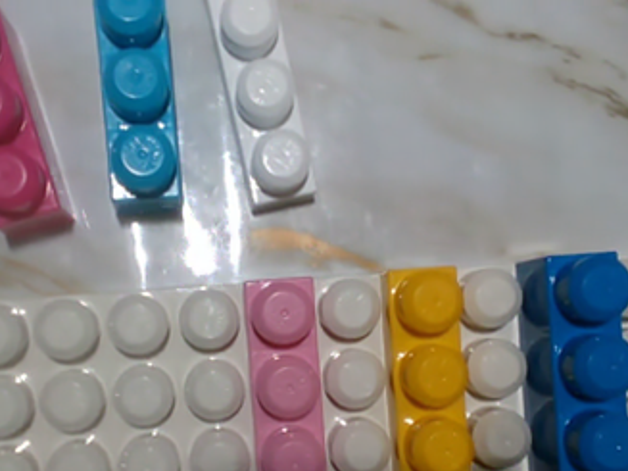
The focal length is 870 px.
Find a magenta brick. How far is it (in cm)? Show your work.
Pixel: (290, 460)
Endpoints: (255, 426), (322, 420)
Size in the image = sqrt((322 - 255)^2 + (426 - 420)^2) = 67 px
Actual size: about 3.0 cm
Distance from the camera = focal length * actual size / size in the image = 870 * 3.0 / 67 = 39.0 cm
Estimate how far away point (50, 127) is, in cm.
41.7
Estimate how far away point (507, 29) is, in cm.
42.9
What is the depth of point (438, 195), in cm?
42.8
